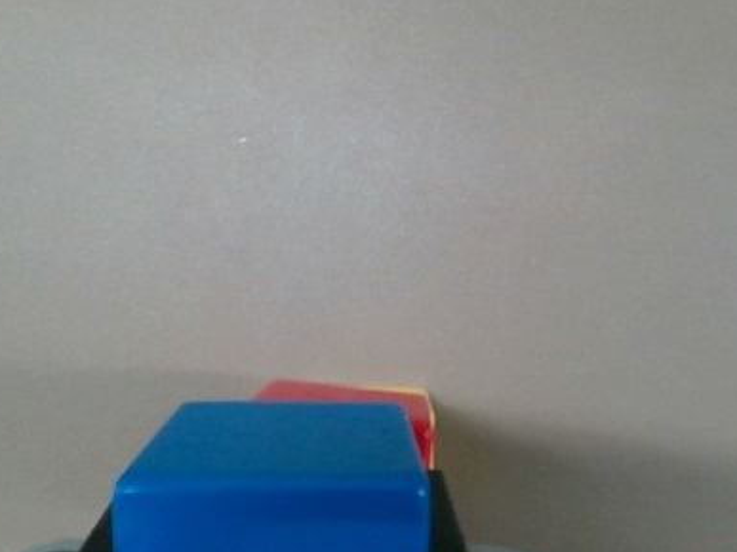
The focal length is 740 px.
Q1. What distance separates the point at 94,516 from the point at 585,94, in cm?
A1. 24.6

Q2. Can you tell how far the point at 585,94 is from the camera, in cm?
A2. 27.7

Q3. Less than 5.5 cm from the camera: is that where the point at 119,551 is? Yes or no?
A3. No.

